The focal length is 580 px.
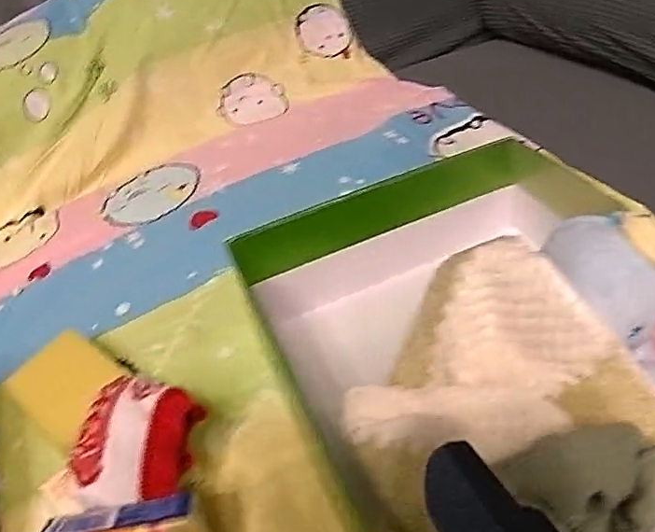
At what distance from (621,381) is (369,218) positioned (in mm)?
182

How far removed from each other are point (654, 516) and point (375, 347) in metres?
0.199

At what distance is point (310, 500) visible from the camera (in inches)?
10.24

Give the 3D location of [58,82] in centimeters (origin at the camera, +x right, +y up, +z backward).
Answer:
(-29.7, 21.4, -57.8)

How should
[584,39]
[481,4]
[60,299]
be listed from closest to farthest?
[60,299], [584,39], [481,4]

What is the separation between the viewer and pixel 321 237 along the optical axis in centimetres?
33.9

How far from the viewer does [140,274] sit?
44.0 cm

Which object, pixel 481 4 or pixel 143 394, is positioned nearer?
pixel 143 394

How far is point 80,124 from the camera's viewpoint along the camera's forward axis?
1.923 ft

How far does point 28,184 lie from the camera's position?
1.883 feet

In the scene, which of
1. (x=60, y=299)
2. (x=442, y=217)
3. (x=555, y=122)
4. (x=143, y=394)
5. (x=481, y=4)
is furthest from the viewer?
(x=481, y=4)

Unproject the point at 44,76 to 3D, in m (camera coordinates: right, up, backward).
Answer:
(-0.313, 0.223, -0.574)

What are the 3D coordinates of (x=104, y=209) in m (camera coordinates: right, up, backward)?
(-0.219, 0.057, -0.536)

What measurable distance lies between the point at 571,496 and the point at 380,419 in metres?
0.082

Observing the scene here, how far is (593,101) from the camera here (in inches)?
22.27

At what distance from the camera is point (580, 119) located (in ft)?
1.769

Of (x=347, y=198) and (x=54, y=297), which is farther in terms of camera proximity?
(x=54, y=297)

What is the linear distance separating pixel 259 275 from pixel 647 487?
23.9 centimetres

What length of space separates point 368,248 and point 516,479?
20.2 centimetres

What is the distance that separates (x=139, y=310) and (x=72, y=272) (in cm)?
10.7

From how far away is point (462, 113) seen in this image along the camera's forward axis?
0.547m

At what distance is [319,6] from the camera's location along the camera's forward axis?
0.659 meters

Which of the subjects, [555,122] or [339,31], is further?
[339,31]
